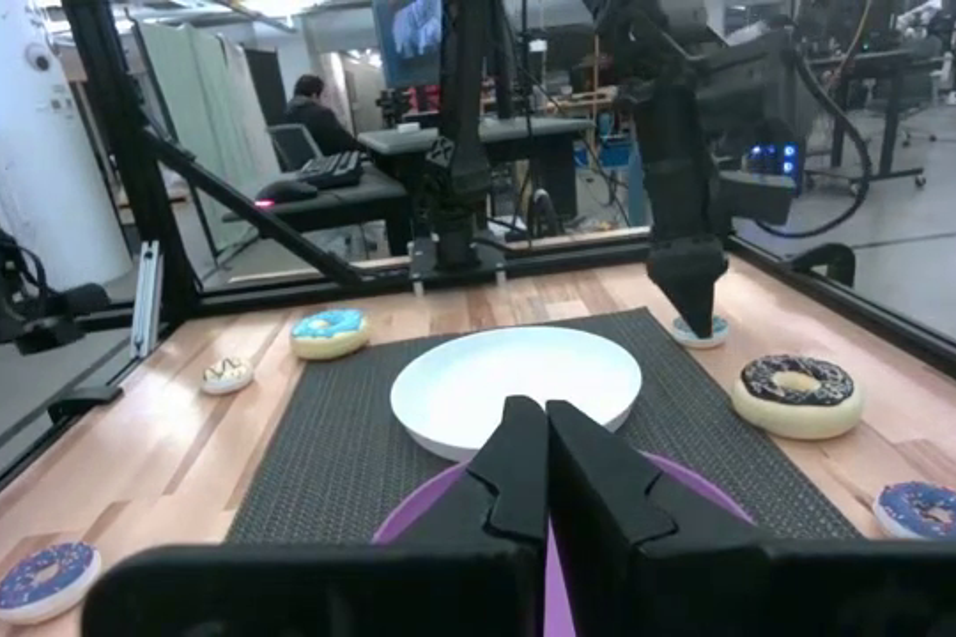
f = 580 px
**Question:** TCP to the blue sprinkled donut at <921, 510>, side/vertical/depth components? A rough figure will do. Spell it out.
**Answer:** Right: twenty-one centimetres; down: fourteen centimetres; forward: fifteen centimetres

